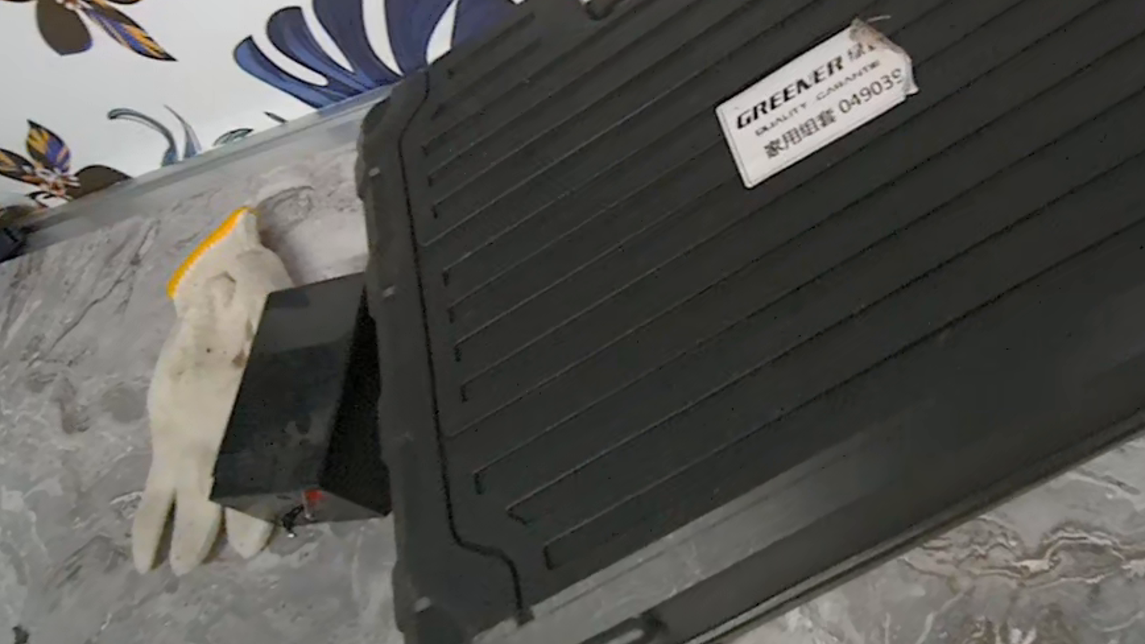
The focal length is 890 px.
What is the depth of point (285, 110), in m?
0.628
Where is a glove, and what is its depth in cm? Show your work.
Position in the image: (230, 273)
Opposite edges: (198, 564), (226, 220)
Size in the image = √((226 − 198)² + (564 − 220)²) = 345 px
Real size ≈ 19.9 cm
Depth = focal length × real size ÷ size in the image = 890 × 19.9 ÷ 345 = 51.3 cm
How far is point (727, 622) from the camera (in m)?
0.274
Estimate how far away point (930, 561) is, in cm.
30.5
